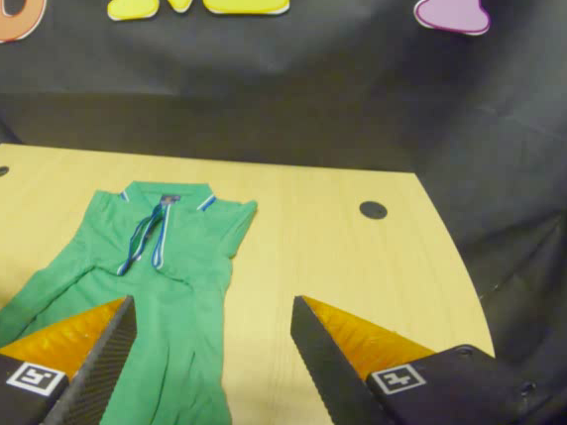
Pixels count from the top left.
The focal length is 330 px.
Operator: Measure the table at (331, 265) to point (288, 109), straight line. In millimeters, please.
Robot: 327
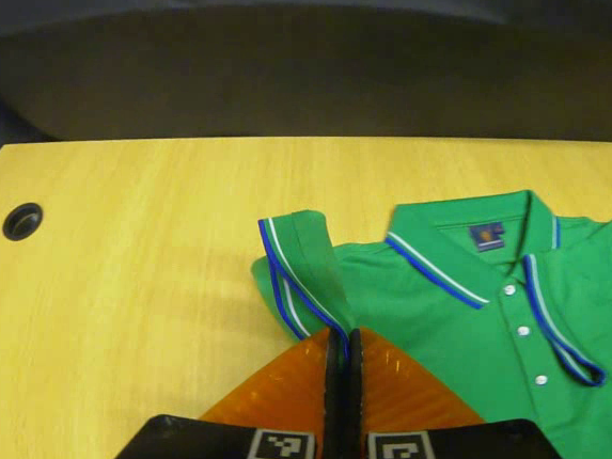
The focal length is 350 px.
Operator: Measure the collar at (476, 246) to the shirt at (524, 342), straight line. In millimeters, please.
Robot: 101
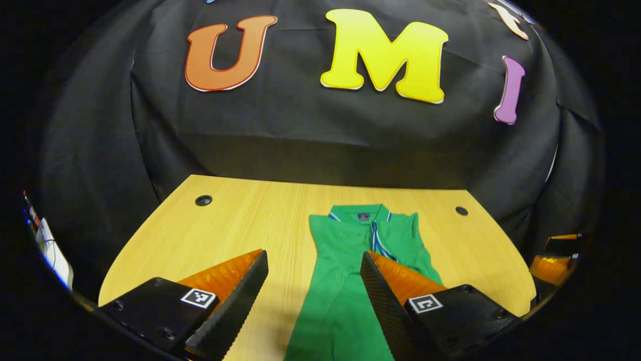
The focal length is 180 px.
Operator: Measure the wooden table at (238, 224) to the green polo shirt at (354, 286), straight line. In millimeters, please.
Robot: 303
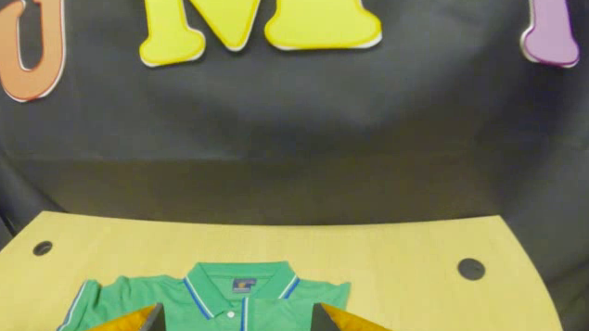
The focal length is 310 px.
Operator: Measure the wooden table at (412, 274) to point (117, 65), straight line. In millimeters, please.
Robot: 609
